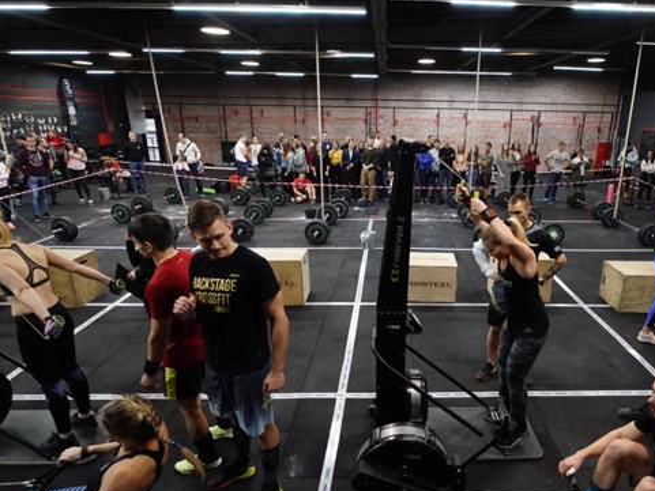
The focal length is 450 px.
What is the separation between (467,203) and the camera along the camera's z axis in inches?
101

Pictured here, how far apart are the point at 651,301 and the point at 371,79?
17549 millimetres

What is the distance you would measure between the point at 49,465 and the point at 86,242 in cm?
739

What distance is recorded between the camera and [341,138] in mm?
21669

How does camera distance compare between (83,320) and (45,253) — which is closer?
(45,253)

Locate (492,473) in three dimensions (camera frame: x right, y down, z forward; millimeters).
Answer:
(1293, 1789, 3253)

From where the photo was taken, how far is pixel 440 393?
4.39m

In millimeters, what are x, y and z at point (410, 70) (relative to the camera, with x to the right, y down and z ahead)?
(3478, -7008, 18003)

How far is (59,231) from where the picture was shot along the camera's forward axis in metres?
10.2

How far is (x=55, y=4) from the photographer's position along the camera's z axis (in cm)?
802

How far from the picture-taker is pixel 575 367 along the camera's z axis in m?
4.55

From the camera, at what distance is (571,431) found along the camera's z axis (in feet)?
11.8

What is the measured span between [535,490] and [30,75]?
75.5ft

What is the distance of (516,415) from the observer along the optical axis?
3416 millimetres

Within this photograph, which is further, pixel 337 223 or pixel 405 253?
pixel 337 223

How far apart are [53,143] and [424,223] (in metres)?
14.6

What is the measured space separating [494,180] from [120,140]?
19177 mm

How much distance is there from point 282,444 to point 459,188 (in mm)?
2649

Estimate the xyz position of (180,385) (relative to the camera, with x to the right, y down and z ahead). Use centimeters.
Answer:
(-99, 100, 337)

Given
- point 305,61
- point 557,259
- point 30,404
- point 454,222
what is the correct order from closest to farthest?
point 557,259, point 30,404, point 454,222, point 305,61

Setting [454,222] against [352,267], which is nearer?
[352,267]

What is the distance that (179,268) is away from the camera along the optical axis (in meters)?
3.20

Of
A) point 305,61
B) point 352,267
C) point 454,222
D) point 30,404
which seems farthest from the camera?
point 305,61
